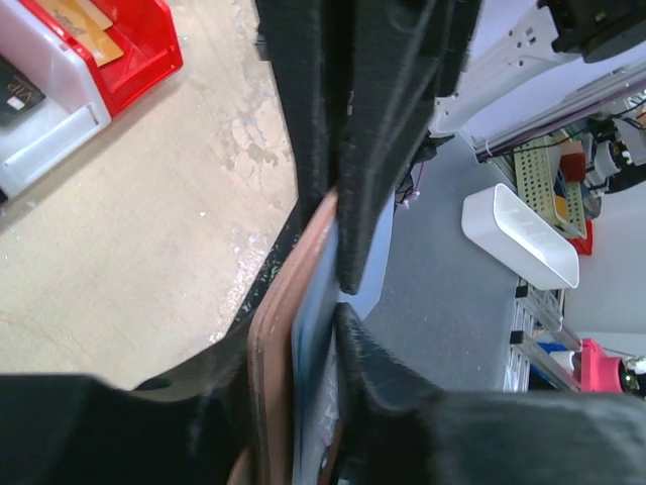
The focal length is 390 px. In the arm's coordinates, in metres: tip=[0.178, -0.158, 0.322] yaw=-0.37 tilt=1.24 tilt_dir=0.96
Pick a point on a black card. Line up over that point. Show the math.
Black card: pixel (18, 95)
Going straight down, the gripper lands at: (306, 312)
Offset right in the image ≈ -0.143 m
Offset up in the image ≈ 0.232 m
Image right, in the arm's axes = (cos(yaw), sin(yaw)) = (cos(-0.37), sin(-0.37)) = (0.932, -0.362)
Image up, in the arm's axes = (-sin(yaw), cos(yaw)) = (0.362, 0.932)
Move = offset right × image right + offset up × image up = -0.143 × (0.932, -0.362) + 0.232 × (0.362, 0.932) = (-0.049, 0.268) m
Target = tip + move = (0.178, -0.158) + (-0.049, 0.268) = (0.129, 0.110) m
Length of the move = √((-0.049)² + 0.268²) = 0.272 m
Lined up to begin with (within 0.02 m)? 0.272 ≥ 0.02, so no
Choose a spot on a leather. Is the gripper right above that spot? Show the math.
Leather: pixel (270, 332)
Going straight down, the gripper lands at: (306, 312)
Offset right in the image ≈ -0.036 m
Offset up in the image ≈ -0.014 m
Image right, in the arm's axes = (cos(yaw), sin(yaw)) = (cos(-0.37), sin(-0.37)) = (0.932, -0.362)
Image up, in the arm's axes = (-sin(yaw), cos(yaw)) = (0.362, 0.932)
Move = offset right × image right + offset up × image up = -0.036 × (0.932, -0.362) + (-0.014) × (0.362, 0.932) = (-0.039, 0.000) m
Target = tip + move = (0.178, -0.158) + (-0.039, 0.000) = (0.139, -0.158) m
Length of the move = √((-0.039)² + 0.000²) = 0.039 m
Lined up (within 0.02 m)? 0.039 ≥ 0.02, so no
